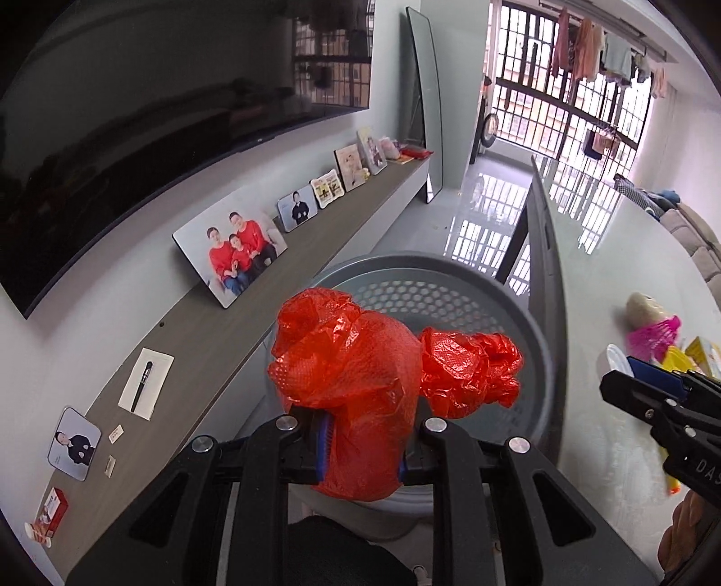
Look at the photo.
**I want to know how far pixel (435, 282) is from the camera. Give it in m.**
0.32 m.

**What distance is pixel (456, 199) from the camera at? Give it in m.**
2.02 m.

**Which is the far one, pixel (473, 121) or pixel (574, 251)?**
Pixel (473, 121).

